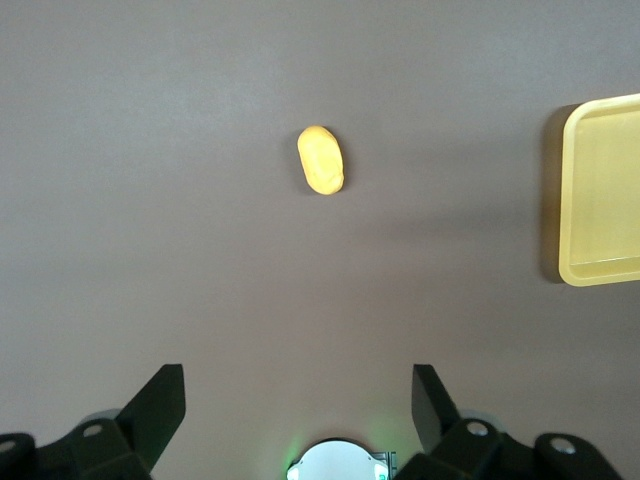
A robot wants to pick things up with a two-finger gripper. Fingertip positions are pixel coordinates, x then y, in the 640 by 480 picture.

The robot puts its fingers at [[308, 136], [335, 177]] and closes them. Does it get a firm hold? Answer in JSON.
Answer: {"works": false, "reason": "too_narrow"}

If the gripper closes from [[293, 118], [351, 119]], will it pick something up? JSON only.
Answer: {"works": false, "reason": "slips"}

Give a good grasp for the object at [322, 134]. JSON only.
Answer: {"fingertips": [[297, 166], [348, 152]]}

